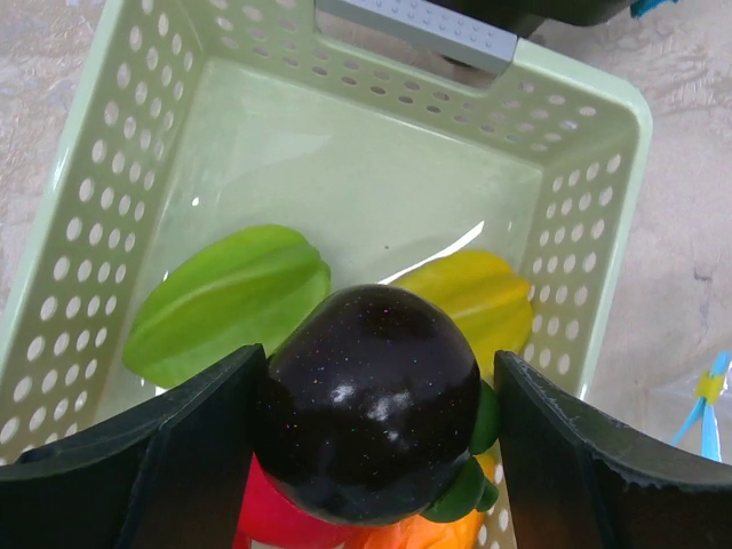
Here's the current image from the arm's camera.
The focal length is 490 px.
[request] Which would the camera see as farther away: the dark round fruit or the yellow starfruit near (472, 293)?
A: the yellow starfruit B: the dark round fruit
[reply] A
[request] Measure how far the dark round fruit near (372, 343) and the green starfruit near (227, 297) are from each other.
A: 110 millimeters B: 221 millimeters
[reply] A
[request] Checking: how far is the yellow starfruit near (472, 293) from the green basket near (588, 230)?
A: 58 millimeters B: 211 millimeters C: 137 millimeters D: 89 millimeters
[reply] A
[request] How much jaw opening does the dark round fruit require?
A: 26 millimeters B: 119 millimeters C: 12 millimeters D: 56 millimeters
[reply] D
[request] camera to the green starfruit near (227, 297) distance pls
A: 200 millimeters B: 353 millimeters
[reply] A
